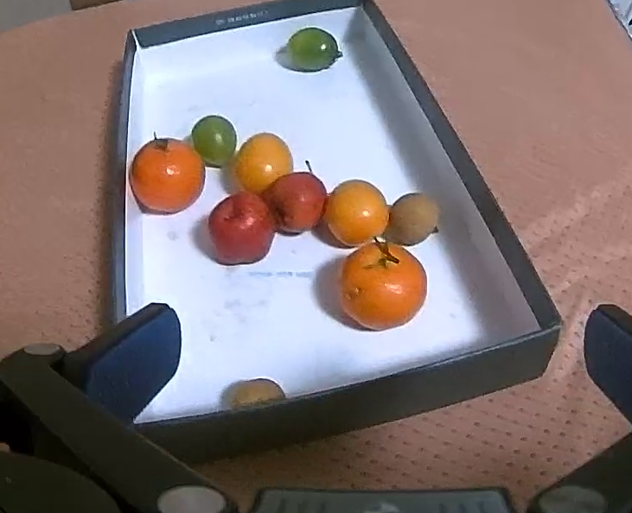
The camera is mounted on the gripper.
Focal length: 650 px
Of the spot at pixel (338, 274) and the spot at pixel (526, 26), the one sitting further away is the spot at pixel (526, 26).
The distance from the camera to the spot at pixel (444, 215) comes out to 0.331 m.
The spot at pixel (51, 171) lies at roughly 0.390 m from the camera.
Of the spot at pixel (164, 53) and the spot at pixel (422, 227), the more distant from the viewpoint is the spot at pixel (164, 53).
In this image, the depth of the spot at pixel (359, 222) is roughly 0.307 m.
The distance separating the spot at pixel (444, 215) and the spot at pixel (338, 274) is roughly 0.065 m.
